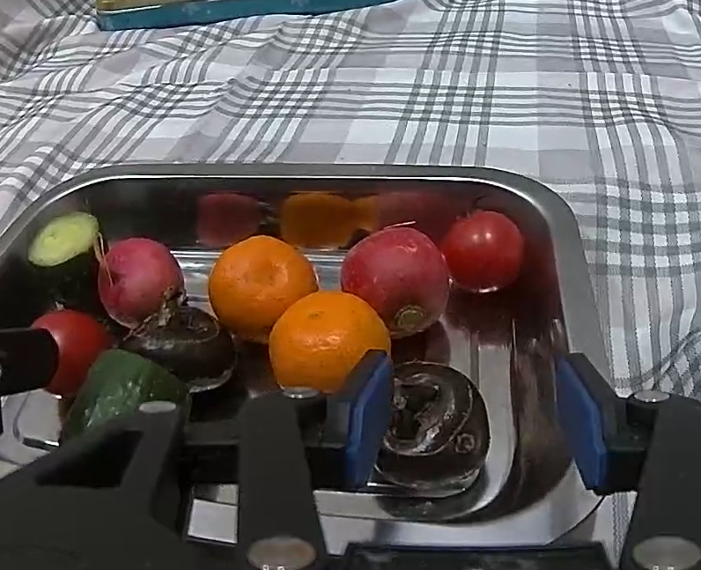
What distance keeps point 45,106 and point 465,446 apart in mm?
372

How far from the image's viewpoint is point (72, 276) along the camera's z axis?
25.8 cm

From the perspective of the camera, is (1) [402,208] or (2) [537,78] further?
(2) [537,78]

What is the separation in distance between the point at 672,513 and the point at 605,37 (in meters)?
0.428

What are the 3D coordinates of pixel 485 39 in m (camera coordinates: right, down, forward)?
(0.090, -0.168, 0.423)

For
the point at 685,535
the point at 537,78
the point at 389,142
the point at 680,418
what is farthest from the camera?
the point at 537,78

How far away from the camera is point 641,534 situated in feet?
0.194

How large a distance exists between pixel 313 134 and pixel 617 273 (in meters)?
0.176

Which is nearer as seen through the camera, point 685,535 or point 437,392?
point 685,535

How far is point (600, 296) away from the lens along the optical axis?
0.236 m

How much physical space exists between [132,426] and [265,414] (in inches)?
0.77

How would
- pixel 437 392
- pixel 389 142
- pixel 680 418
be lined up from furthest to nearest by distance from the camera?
1. pixel 389 142
2. pixel 437 392
3. pixel 680 418

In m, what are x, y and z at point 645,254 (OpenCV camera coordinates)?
(0.119, -0.011, 0.249)

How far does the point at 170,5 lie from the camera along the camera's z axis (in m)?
0.512

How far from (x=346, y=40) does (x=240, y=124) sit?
0.131m

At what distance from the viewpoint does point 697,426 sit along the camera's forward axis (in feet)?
0.263

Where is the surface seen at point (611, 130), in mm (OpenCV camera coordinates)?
(131, -77, 307)

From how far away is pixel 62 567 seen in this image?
0.057m

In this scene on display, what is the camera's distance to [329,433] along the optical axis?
10.2cm

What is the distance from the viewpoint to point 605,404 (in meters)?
0.102

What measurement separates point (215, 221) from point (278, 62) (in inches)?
6.67

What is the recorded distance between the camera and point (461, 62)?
0.398 meters

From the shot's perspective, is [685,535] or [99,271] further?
[99,271]
